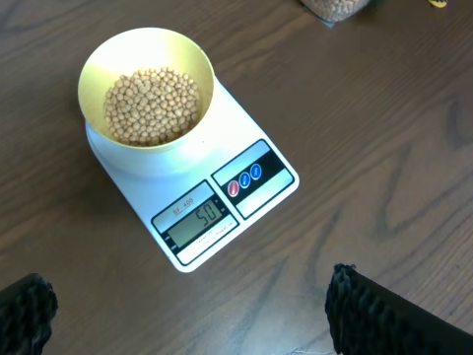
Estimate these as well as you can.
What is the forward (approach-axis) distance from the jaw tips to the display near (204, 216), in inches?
7.5 in
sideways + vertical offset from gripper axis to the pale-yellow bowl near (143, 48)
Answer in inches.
Left 1.8 in, up 1.9 in
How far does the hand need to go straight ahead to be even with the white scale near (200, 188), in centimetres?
20.6 cm
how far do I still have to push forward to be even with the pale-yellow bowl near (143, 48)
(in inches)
10.2 in
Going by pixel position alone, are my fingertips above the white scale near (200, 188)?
Nope
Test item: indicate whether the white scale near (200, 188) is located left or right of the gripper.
Right
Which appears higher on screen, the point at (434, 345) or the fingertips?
The fingertips
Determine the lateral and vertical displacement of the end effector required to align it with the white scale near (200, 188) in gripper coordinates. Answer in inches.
Right 0.4 in, down 3.0 in
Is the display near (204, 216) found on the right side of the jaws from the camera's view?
Yep
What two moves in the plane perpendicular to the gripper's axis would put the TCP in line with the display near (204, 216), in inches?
Right 0.6 in, down 3.8 in
